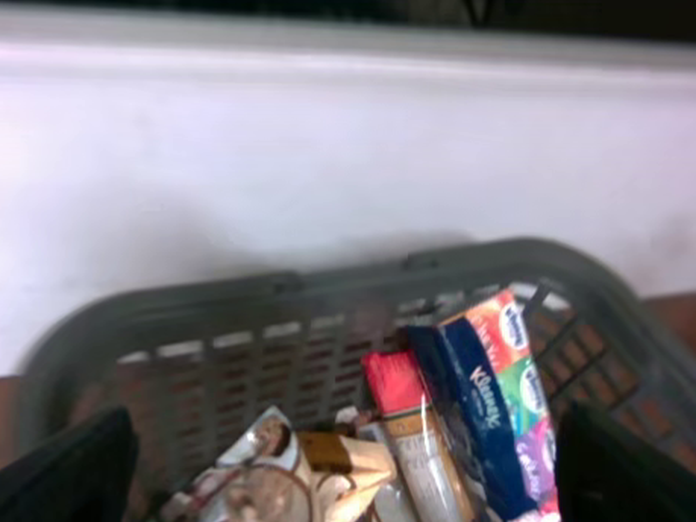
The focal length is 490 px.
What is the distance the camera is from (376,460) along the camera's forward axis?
43.3 centimetres

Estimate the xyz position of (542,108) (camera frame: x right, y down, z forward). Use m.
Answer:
(0.178, -0.141, 0.466)

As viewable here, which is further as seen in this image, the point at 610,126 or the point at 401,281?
the point at 610,126

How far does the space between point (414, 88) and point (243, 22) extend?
14.6cm

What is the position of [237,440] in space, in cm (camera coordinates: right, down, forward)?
(-10.0, 16.2, 43.7)

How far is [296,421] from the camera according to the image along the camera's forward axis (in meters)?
0.456

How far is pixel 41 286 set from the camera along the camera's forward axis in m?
0.437

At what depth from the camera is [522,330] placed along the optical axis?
1.256ft

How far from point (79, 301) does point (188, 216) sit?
0.489ft

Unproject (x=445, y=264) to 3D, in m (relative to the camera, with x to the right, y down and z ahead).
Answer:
(0.073, 0.003, 0.381)

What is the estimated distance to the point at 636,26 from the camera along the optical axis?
0.514 m

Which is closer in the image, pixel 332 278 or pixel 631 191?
pixel 332 278

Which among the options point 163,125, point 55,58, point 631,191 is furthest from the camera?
point 631,191

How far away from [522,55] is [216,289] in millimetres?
336

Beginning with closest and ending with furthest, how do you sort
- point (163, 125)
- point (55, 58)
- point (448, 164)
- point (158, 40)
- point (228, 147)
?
point (55, 58) → point (158, 40) → point (163, 125) → point (228, 147) → point (448, 164)

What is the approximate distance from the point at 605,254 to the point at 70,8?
0.683 meters

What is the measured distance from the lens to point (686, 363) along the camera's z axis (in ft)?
1.172

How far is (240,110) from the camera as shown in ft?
1.215

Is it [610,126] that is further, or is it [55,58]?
[610,126]

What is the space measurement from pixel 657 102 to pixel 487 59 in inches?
8.07

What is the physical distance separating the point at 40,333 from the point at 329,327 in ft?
1.058

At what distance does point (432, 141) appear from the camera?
454mm

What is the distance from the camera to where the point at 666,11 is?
520 millimetres
